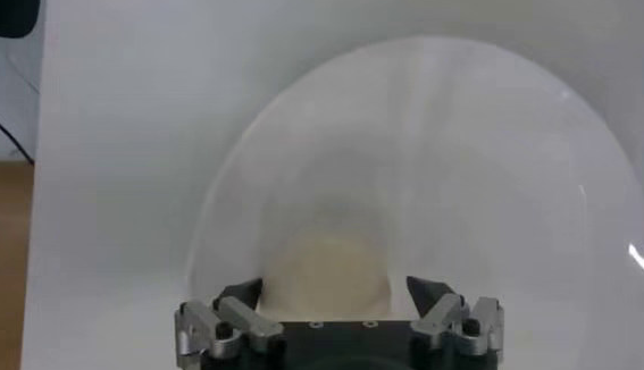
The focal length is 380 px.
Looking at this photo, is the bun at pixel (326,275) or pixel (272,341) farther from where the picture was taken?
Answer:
It would be the bun at pixel (326,275).
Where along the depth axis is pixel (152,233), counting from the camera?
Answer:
Its depth is about 22.5 centimetres.
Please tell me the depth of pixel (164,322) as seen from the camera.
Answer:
About 22.4 centimetres.
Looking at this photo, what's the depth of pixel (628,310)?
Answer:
It's roughly 27.1 centimetres from the lens.
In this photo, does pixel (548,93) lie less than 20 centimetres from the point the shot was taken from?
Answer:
no
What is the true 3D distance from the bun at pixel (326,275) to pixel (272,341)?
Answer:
9.6 centimetres
